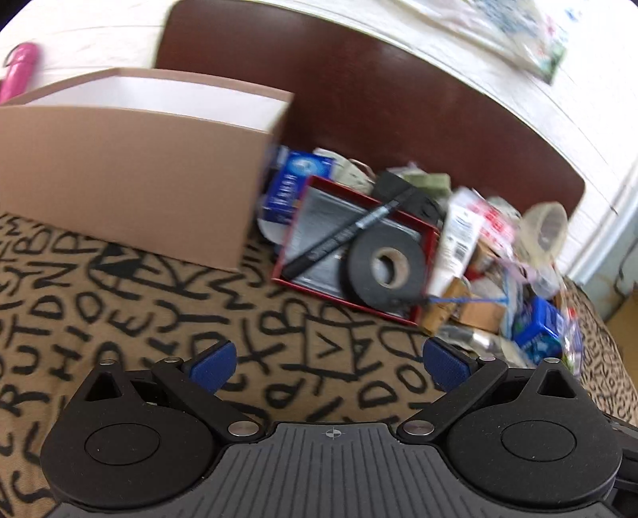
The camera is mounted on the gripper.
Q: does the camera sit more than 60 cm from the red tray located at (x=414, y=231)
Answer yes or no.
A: no
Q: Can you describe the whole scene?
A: A brown box with a white interior stands on a tan surface printed with black letters, beside a red-rimmed tray holding black tape and a black marker. A cluttered heap of packets, tape and small boxes lies to the right, with a dark brown curved panel and a white wall behind. Black gripper parts with blue pieces fill the foreground.
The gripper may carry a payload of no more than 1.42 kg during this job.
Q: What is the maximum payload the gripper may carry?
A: The maximum payload is 1.42 kg.
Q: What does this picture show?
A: A gripper faces a letter-patterned cloth holding a cardboard box, a tray with a tape roll and a pen-like marker, and a pile of assorted small items.
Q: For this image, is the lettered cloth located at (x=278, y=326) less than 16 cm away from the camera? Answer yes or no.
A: no
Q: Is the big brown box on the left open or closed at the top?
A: Open
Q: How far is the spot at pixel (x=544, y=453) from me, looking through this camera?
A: roughly 4.2 cm
